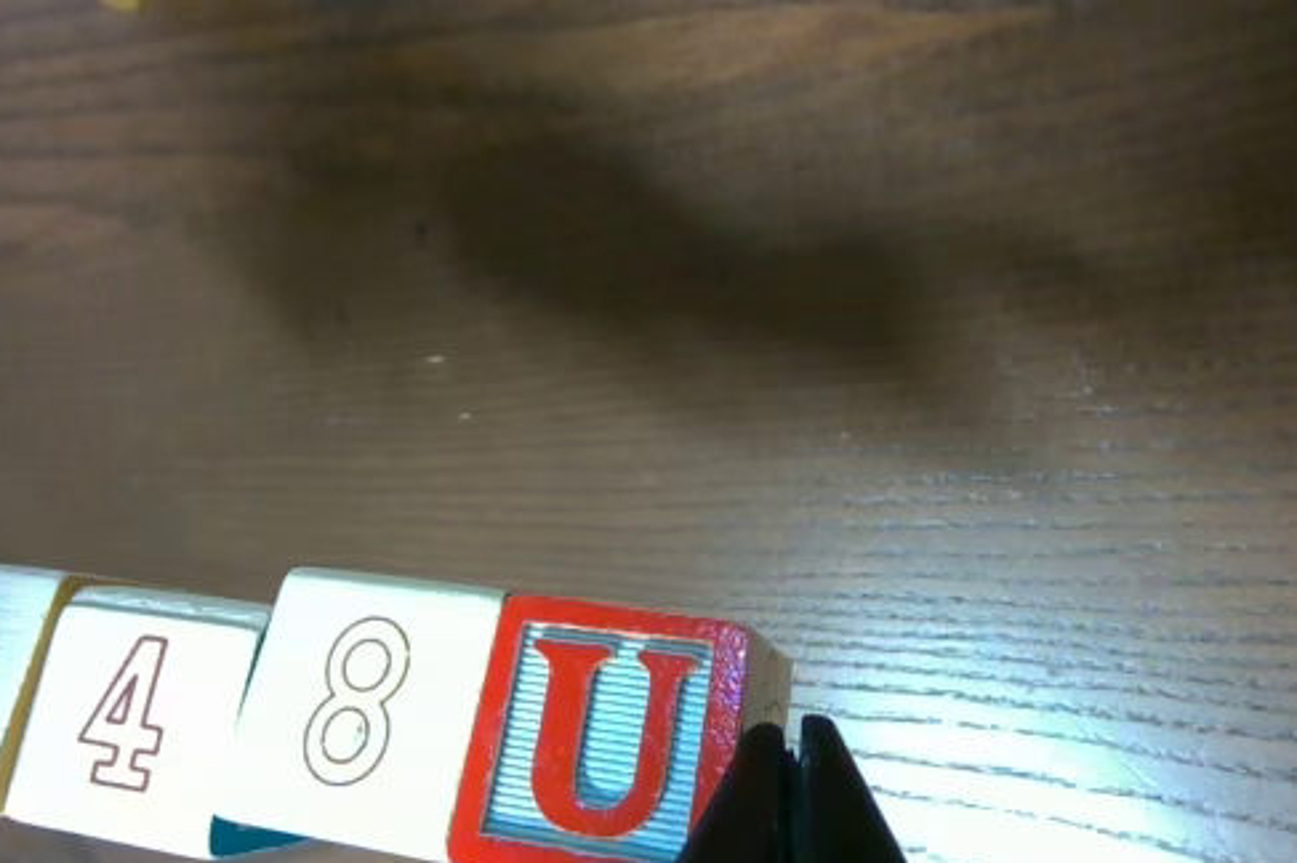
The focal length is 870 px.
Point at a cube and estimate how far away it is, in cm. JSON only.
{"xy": [153, 651], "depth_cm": 12.0}
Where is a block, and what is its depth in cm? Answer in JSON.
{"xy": [627, 693], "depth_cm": 9.7}
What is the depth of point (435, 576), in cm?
24.0
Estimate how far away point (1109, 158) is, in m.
0.161
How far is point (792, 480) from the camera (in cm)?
19.3
